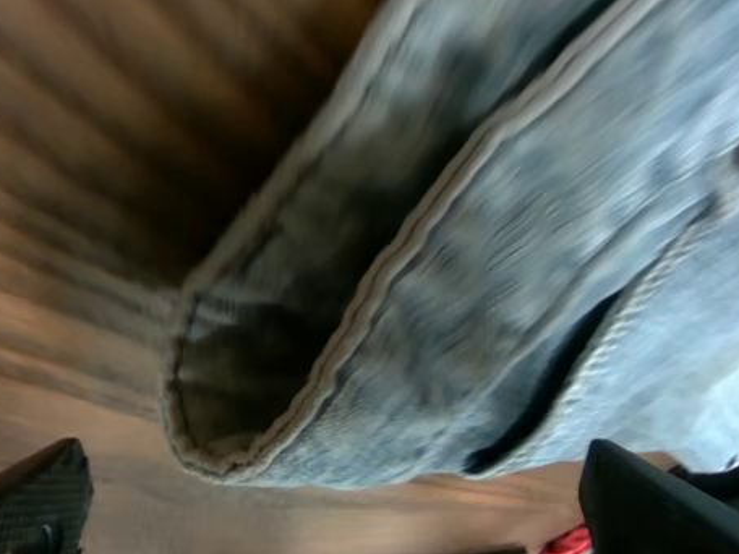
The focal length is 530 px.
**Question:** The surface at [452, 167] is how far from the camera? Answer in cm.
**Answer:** It's roughly 8.2 cm from the lens.

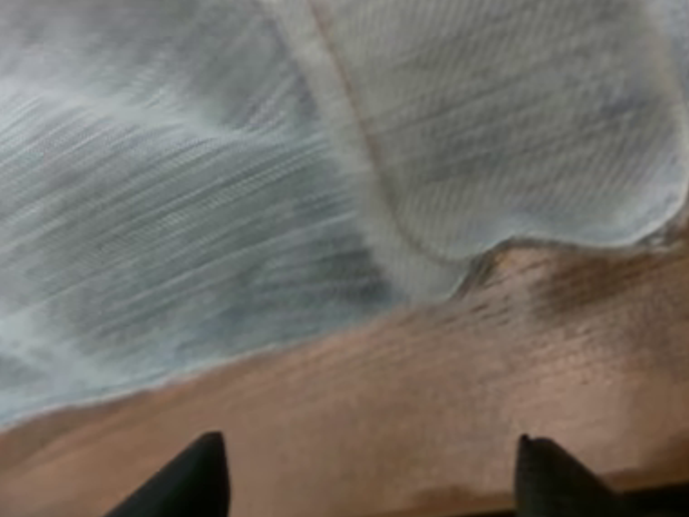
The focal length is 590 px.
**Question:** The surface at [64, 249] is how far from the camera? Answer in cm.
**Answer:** It's roughly 11.5 cm from the lens.

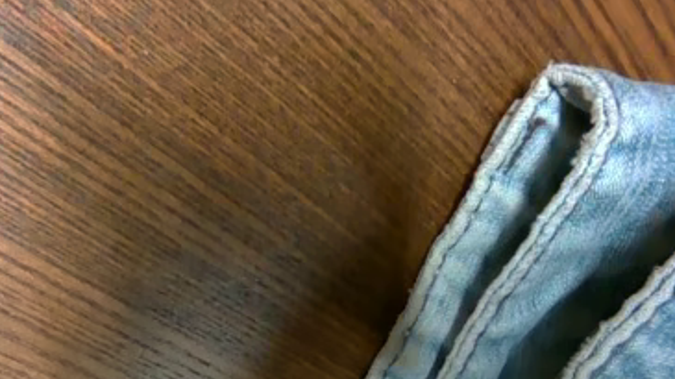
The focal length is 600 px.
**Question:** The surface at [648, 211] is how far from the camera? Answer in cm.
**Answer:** It's roughly 11.1 cm from the lens.

